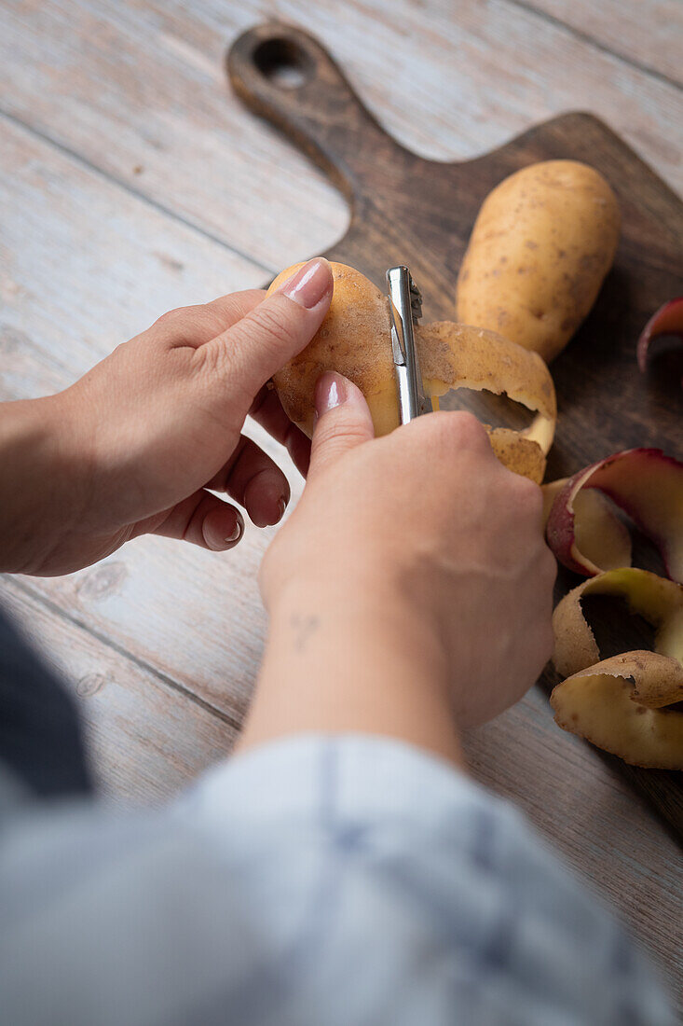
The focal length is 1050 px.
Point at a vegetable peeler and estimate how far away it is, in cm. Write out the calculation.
Location: (405, 342)
Edge pixels: (399, 265), (411, 419)
Size in the image = √((411 - 399)² + (419 - 265)²) = 154 px
Actual size ≈ 5.8 cm
Depth = focal length · actual size / size in the image = 1050 · 5.8 / 154 = 39.5 cm
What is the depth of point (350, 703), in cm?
25.3
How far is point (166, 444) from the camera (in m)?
0.37
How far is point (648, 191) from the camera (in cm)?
57.0
